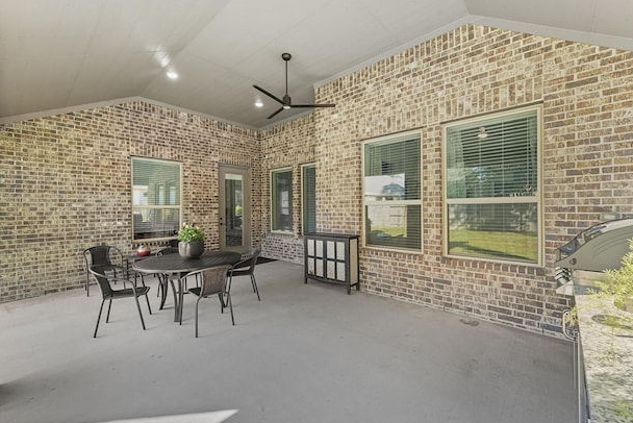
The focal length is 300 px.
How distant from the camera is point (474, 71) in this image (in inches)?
146

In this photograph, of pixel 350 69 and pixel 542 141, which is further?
pixel 350 69

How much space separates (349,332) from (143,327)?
2.39m

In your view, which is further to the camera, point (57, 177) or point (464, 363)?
point (57, 177)

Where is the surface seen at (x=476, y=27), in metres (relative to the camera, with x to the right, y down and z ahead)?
(2.00, -2.30, 3.70)

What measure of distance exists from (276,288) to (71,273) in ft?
11.8

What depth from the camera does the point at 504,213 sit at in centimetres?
362

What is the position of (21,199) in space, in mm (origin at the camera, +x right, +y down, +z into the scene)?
(-4692, -191, 4683)

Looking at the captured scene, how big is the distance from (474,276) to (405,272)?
950mm

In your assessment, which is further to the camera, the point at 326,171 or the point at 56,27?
the point at 326,171

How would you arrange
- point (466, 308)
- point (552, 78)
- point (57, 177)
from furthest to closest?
1. point (57, 177)
2. point (466, 308)
3. point (552, 78)

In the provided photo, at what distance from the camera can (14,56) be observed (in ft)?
9.83

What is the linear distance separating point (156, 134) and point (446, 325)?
6.29m

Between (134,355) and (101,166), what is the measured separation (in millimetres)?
4131

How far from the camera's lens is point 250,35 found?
4030 mm

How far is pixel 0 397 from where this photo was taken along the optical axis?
2.25 meters

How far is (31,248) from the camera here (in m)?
4.79

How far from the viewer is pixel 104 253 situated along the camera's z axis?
505cm

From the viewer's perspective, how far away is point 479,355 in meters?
2.82

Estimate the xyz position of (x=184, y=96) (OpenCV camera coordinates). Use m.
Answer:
(-2.64, -2.31, 5.91)

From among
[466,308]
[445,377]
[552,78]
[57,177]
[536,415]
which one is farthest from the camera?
[57,177]

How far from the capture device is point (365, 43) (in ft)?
14.2

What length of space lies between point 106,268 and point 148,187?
7.41ft
